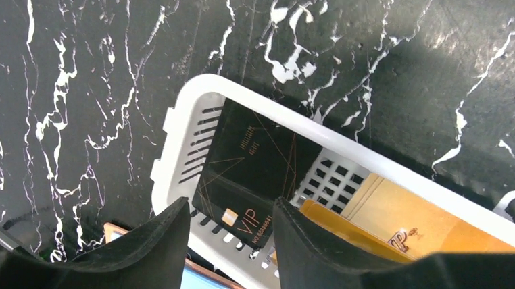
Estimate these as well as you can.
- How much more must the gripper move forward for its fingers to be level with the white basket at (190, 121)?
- approx. 4.1 centimeters
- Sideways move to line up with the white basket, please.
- left 2.2 centimeters
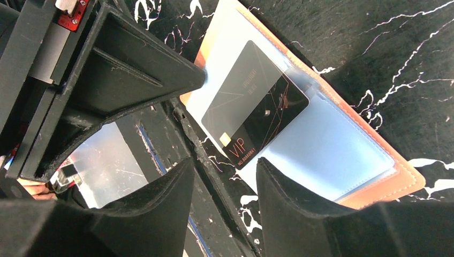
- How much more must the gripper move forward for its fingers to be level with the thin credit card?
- approx. 3.1 centimeters
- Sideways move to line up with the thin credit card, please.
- right 2.3 centimeters
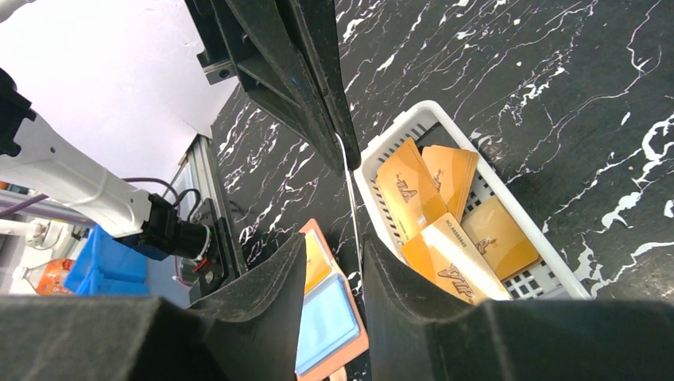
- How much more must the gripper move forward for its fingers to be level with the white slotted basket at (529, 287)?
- approx. 2.3 centimeters
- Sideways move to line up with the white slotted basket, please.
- right 14.0 centimeters
